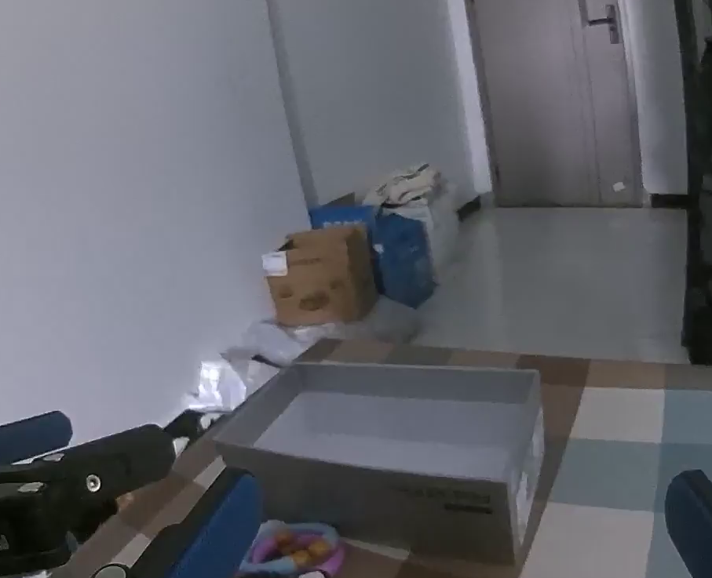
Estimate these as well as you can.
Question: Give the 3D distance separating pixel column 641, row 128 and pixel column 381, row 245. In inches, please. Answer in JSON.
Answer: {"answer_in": 62.6}

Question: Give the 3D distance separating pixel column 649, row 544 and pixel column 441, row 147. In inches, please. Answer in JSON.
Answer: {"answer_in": 90.5}

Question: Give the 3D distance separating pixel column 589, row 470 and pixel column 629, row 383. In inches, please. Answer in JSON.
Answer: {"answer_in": 4.0}

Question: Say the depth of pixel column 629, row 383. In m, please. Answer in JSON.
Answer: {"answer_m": 0.324}

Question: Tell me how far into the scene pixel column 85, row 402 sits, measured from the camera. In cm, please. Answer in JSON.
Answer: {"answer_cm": 98.1}

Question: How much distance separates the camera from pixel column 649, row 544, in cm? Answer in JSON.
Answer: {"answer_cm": 19.0}

